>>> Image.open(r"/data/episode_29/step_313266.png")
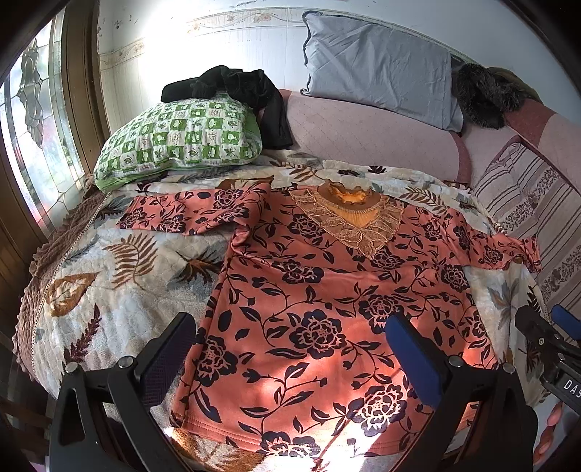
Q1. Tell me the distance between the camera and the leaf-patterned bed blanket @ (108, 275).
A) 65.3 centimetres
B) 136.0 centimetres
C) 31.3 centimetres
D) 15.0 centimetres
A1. C

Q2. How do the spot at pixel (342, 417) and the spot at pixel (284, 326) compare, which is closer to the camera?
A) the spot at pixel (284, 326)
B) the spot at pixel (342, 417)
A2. B

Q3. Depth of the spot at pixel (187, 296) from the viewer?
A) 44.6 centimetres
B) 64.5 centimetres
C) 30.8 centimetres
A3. C

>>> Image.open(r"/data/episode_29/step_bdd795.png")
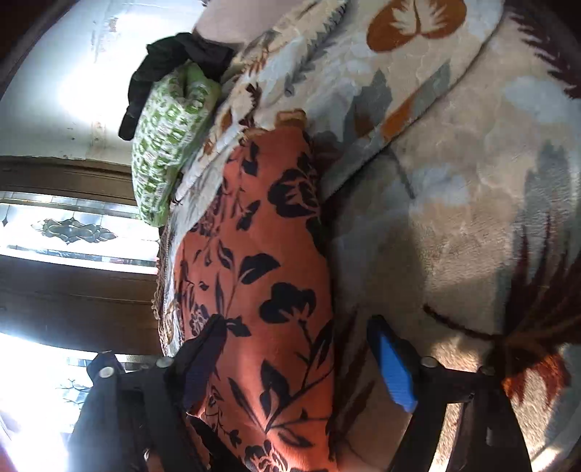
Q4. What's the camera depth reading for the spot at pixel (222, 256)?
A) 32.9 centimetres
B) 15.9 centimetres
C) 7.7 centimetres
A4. B

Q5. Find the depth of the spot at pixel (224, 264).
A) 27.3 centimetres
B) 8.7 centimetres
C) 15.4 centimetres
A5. C

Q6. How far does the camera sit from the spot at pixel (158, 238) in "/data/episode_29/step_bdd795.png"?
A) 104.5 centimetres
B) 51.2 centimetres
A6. A

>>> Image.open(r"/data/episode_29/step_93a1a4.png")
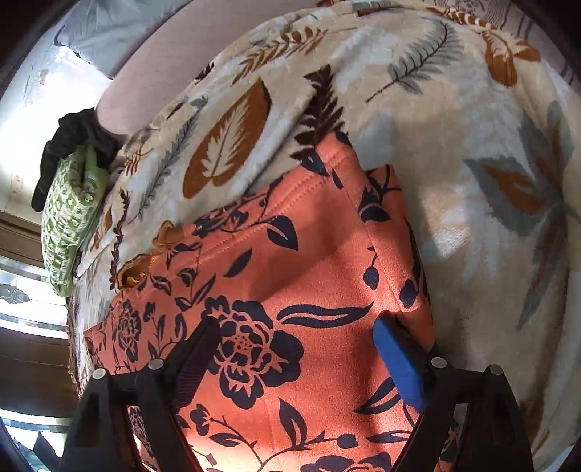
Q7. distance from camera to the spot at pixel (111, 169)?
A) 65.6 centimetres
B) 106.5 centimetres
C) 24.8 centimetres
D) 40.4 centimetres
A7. D

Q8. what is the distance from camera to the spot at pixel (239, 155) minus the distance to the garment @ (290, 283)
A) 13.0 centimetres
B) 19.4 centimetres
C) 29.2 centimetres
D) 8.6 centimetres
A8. D

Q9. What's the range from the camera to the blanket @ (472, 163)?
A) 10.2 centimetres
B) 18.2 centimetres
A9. A

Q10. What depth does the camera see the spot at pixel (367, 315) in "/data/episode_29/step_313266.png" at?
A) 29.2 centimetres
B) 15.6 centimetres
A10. A

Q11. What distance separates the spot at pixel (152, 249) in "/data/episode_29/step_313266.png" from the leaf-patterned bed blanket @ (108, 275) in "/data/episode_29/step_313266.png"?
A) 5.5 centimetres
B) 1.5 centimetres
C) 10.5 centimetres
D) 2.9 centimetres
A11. C

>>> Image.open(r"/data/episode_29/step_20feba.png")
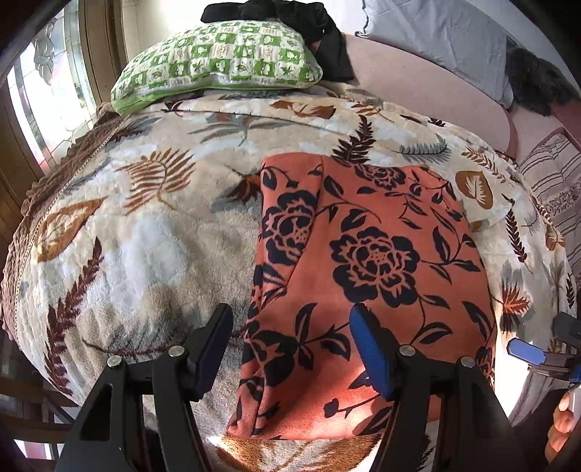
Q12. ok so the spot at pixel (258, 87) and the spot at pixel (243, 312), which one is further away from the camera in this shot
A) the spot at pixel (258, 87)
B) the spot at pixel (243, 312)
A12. A

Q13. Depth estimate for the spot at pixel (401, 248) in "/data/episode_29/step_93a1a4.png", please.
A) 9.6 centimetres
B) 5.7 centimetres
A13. A

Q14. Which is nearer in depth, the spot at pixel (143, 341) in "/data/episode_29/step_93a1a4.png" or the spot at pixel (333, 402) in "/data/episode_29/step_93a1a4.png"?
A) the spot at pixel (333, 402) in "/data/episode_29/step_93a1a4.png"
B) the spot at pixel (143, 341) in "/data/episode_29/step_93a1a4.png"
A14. A

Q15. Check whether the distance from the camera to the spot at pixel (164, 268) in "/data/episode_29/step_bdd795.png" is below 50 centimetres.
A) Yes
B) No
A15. B

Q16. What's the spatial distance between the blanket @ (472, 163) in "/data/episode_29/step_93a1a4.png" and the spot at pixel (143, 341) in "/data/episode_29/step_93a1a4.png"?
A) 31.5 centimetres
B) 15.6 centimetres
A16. A

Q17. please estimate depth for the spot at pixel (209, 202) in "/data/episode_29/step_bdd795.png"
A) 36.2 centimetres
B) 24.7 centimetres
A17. A

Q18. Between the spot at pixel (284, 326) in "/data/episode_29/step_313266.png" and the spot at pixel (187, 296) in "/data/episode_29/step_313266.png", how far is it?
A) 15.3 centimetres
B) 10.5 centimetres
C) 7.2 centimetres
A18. A

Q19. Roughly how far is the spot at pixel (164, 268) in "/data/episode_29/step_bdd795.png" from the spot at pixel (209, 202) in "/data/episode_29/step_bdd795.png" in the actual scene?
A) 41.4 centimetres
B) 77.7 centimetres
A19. A

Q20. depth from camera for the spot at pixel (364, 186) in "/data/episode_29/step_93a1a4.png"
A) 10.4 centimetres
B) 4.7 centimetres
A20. A

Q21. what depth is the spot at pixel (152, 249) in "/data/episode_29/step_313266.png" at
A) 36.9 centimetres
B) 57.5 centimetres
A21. A

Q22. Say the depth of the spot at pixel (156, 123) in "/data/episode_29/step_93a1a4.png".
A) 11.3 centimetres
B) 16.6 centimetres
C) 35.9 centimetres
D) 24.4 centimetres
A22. C

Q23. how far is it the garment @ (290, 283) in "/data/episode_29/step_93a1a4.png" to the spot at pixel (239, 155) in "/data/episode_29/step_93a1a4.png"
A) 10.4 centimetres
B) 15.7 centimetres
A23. B

